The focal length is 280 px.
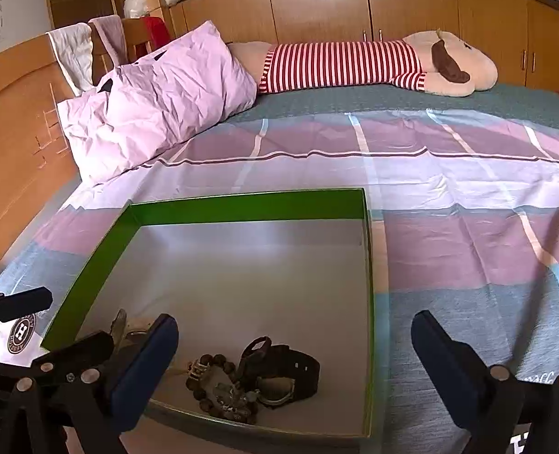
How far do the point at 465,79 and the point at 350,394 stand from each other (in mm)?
886

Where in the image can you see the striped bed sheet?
[483, 211]

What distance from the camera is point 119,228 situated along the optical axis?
0.986 feet

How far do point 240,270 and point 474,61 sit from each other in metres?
0.96

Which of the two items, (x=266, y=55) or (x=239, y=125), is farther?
(x=266, y=55)

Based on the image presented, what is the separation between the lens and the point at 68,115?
0.55 m

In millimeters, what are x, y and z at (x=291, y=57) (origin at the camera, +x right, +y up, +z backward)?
(34, 567, -821)

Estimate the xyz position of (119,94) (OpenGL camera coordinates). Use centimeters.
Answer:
(-39.4, 32.3, -55.5)

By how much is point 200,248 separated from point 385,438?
282 millimetres

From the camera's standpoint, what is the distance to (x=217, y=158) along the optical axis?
21.36 inches

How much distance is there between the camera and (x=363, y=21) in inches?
34.03

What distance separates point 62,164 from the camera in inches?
23.28

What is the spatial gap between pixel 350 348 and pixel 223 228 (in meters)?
0.18

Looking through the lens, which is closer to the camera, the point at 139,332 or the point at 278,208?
the point at 139,332

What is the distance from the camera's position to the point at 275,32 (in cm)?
95.6

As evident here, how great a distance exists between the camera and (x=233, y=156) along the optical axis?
0.53 m

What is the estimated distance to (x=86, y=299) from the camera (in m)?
0.24

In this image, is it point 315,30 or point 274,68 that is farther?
point 315,30
